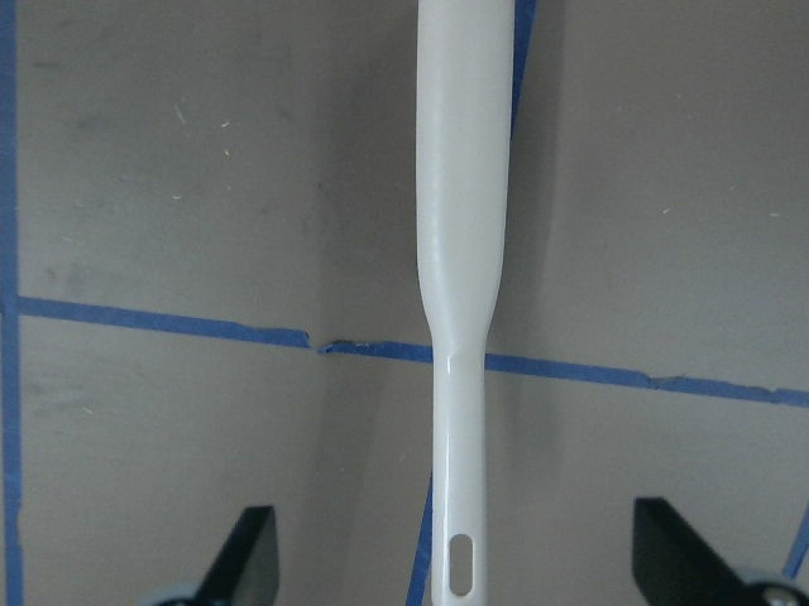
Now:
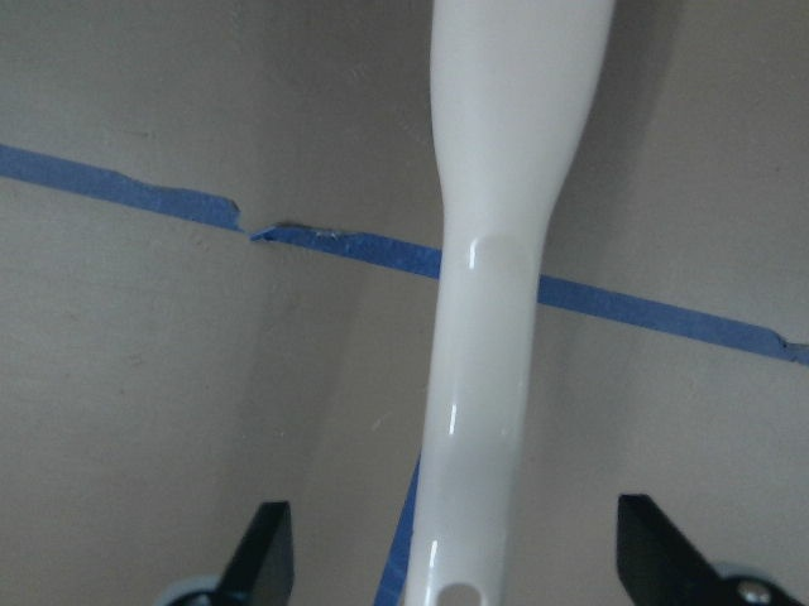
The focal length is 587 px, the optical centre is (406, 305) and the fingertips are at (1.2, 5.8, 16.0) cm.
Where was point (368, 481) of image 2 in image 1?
[400, 495]
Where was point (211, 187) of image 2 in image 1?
[292, 325]
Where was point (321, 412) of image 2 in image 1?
[366, 453]
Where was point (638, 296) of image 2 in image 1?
[554, 360]
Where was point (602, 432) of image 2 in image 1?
[545, 446]
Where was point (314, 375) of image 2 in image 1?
[360, 431]
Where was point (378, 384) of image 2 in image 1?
[400, 432]
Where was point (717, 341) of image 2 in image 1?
[607, 382]
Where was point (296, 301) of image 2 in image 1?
[346, 386]
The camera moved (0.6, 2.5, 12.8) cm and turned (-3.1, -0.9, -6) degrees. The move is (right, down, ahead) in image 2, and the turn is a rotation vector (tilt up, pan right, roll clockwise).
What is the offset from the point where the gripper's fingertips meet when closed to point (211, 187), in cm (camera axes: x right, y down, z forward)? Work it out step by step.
In image 1: (292, 325)
Lens distortion: small
Corrected for the turn = (292, 325) rotated by (3.1, 0.9, 6) degrees = (302, 282)
Shift in y = 282 - 187 = 95 px
Pixels from centre = 282 - 305 = -23 px
Depth = (focal length · move down - pixels from centre · move ahead) / shift = (587 · 2.5 - (-23) · 12.8) / 95 = (1467.5 - (-294.4)) / 95 = 1761.9 / 95 = 18.5 cm
Right of the camera = (x - centre x) · depth / focal length = (211 - 406) · 18.5 / 587 = -6.1 cm
Down from the camera = (y - centre y) · depth / focal length = (187 - 305) · 18.5 / 587 = -3.7 cm
From the fingertips = (right, down, depth) - fingertips = (-6.1, -3.7, 18.5) - (1.2, 5.8, 16.0) = (-7.3, -9.5, 2.5) cm
If I closed now, would that point be between the fingertips? no
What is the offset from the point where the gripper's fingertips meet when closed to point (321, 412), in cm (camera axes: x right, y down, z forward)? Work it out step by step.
In image 1: (366, 453)
Lens distortion: small
Corrected for the turn = (366, 453) rotated by (3.1, 0.9, 6) degrees = (362, 415)
Shift in x = 362 - 321 = 41 px
Pixels from centre = 362 - 406 = -44 px
Depth = (focal length · move right - pixels from centre · move ahead) / shift = (587 · 0.6 - (-44) · 12.8) / 41 = (352.2 - (-563.2)) / 41 = 915.4 / 41 = 22.3 cm
Right of the camera = (x - centre x) · depth / focal length = (321 - 406) · 22.3 / 587 = -3.2 cm
Down from the camera = (y - centre y) · depth / focal length = (412 - 305) · 22.3 / 587 = 4.1 cm
From the fingertips = (right, down, depth) - fingertips = (-3.2, 4.1, 22.3) - (1.2, 5.8, 16.0) = (-4.4, -1.7, 6.3) cm
If I closed now, would that point be between the fingertips? no
